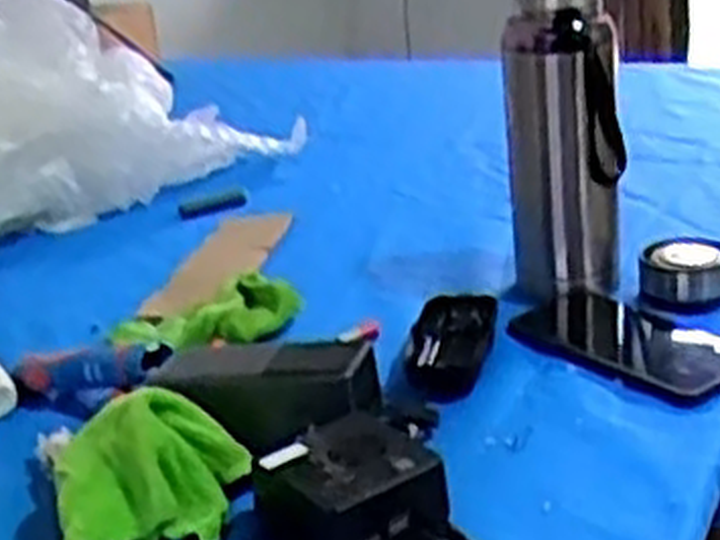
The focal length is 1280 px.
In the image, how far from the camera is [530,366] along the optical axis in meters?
0.799

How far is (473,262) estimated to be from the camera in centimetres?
97.2

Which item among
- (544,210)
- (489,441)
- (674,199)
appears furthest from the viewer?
(674,199)

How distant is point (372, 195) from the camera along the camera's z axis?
3.794ft

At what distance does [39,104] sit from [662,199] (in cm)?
52.9

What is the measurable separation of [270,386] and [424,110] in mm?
733

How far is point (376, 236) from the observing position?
1.071 meters

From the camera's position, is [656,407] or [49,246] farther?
[49,246]

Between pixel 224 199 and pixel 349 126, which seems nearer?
pixel 224 199

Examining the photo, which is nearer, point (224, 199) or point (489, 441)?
point (489, 441)

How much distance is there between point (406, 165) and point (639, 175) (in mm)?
244

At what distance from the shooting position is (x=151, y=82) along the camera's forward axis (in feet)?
4.013

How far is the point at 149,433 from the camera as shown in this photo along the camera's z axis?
2.204ft

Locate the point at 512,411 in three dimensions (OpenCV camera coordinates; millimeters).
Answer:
(89, 83, 744)

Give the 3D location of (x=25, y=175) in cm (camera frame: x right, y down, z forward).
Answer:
(-28.3, -8.0, 110.2)

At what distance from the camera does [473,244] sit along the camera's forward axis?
39.84 inches

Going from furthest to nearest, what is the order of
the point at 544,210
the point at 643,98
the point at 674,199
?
the point at 643,98 → the point at 674,199 → the point at 544,210

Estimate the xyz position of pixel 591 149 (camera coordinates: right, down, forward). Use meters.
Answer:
(0.156, -0.082, 0.856)

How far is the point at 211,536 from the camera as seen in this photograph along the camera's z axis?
654mm

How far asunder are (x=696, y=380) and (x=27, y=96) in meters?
0.627

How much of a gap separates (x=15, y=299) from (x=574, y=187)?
1.445 ft

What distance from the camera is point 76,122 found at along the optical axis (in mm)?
1109

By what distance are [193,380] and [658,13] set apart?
6.227 feet
